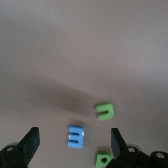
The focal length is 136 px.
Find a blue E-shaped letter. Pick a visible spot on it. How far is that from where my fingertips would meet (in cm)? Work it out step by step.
Where the fingertips would meet: pixel (74, 136), depth ~ 16.4 cm
Blue E-shaped letter: pixel (76, 136), depth ~ 21.1 cm
Forward = object depth - fingertip depth = 21.1 - 16.4 = 4.7 cm
Right of the fingertips ~ -0.1 cm
Down from the fingertips ~ 1.7 cm
Distance = sqrt(forward**2 + right**2 + down**2) = sqrt(4.7**2 + (-0.1)**2 + 1.7**2) = 5.0 cm
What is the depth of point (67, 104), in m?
0.204
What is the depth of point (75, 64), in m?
0.188
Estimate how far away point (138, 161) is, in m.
0.099
